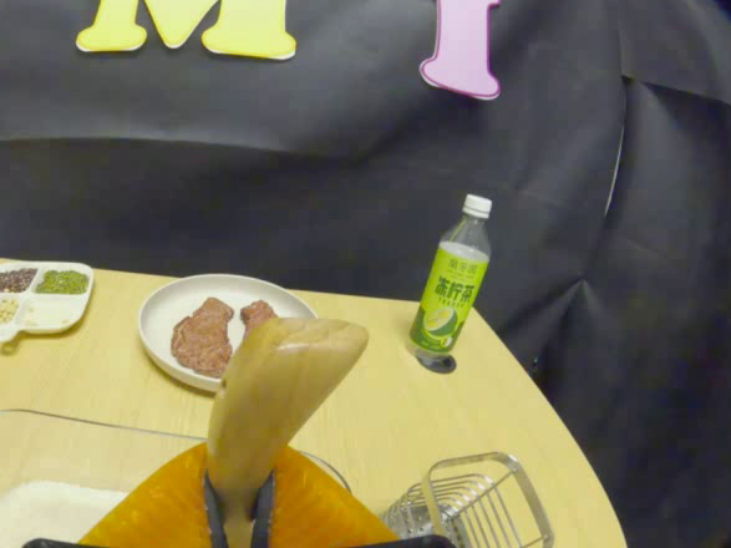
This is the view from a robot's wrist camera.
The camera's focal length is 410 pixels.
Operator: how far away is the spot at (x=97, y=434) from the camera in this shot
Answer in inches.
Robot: 9.7 inches from the camera.
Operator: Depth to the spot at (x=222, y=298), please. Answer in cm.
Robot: Estimated at 47.2 centimetres.
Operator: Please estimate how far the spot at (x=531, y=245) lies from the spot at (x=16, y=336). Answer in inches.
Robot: Estimated: 35.5 inches.
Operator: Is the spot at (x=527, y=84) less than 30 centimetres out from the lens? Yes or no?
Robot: no
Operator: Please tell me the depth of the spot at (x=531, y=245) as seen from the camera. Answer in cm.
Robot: The camera is 80.8 centimetres from the spot at (x=531, y=245).
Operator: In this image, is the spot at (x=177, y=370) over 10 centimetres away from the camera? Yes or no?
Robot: yes
